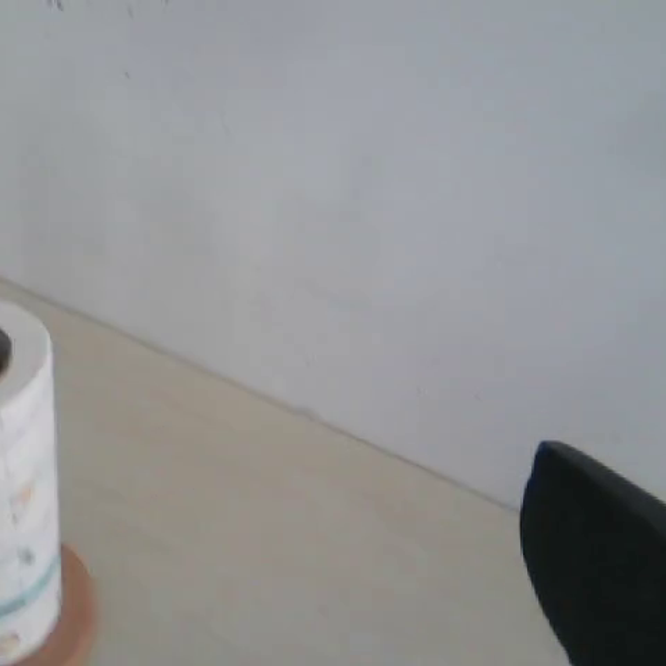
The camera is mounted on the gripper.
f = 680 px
Relative to my gripper, is the paper towel roll on the left or the right?
[A] right
[B] left
B
Along the line the hand is pointing, how far ahead of the fingertips does the paper towel roll lie?
[A] 407 millimeters
[B] 211 millimeters
B
in my own camera frame should I move up or down so I'm pointing straight at the paper towel roll
[A] down
[B] up
A
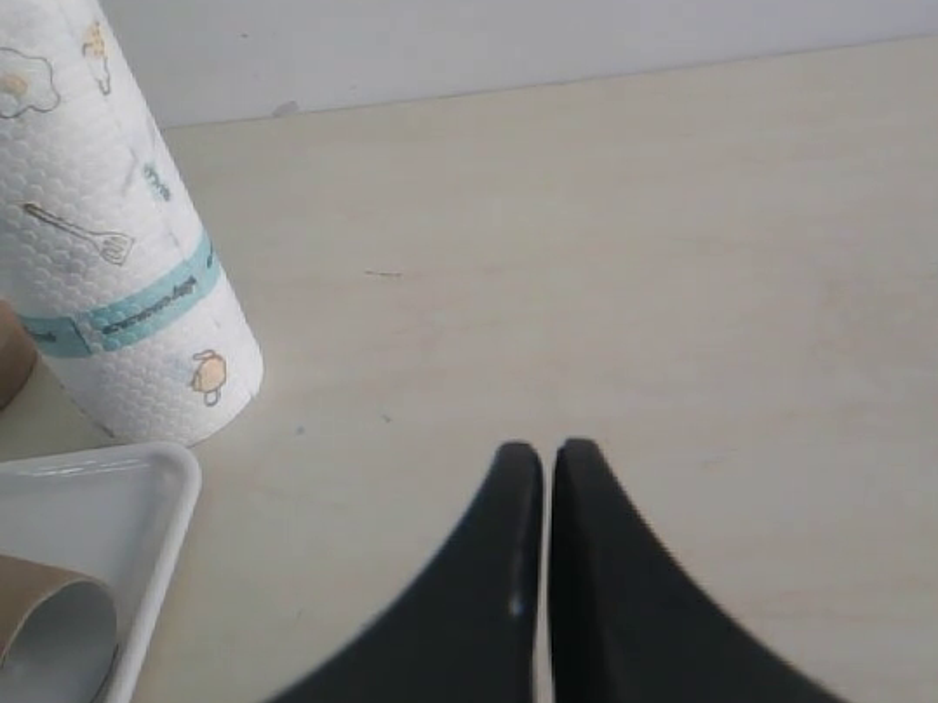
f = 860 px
Relative to my gripper, is the white tray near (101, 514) on the left or the right?
[A] right
[B] left
B
Along the line the hand is pointing, how far ahead of the fingertips does the paper towel roll near (113, 282) lie?
[A] 1662 millimeters
[B] 431 millimeters
[C] 846 millimeters
[D] 219 millimeters
D
in my own camera frame should I move up or down so I'm pointing straight at the white tray
[A] up
[B] down
B
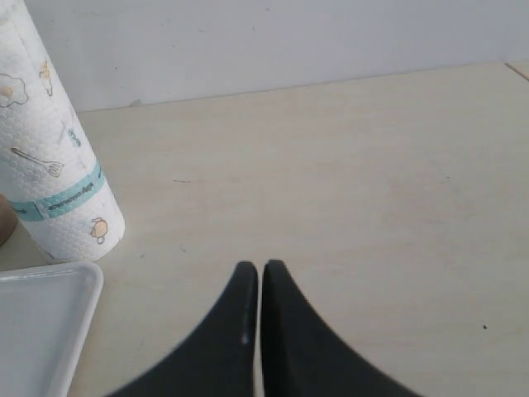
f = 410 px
Relative to my gripper, is the white tray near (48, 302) on the left or the right?
[A] right
[B] left
B
Along the line the hand is pointing, how far ahead of the fingertips does the white tray lie?
[A] 203 millimeters
[B] 123 millimeters
A
in my own camera frame should I move up or down so I'm pointing straight at the white tray
[A] down
[B] up
A
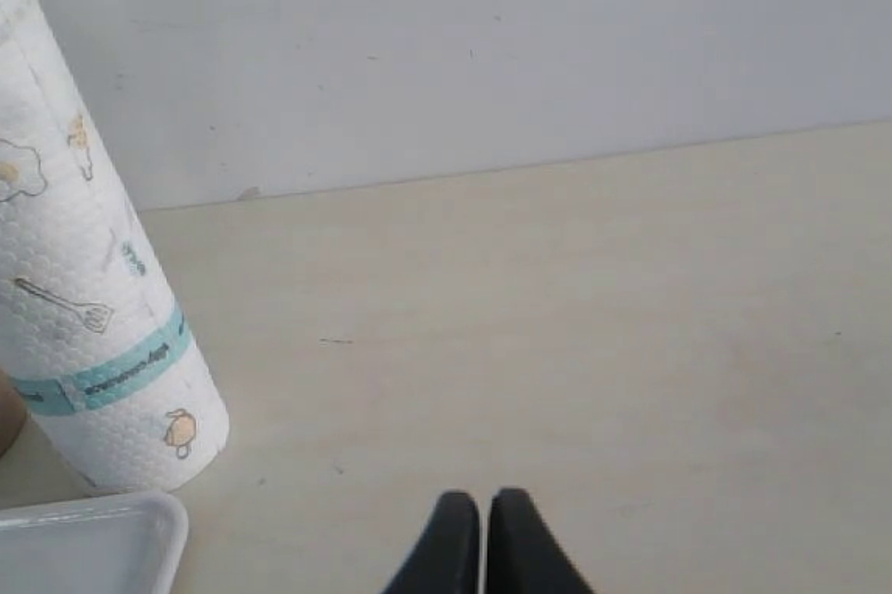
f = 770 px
Relative to my gripper, is the white tray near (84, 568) on the left or the right?
[A] left
[B] right
A
Along the line the hand is pointing, how far ahead of the fingertips does the paper towel roll lie?
[A] 335 millimeters
[B] 220 millimeters
B
in my own camera frame should I move up or down so I'm pointing straight at the white tray
[A] down
[B] up
A
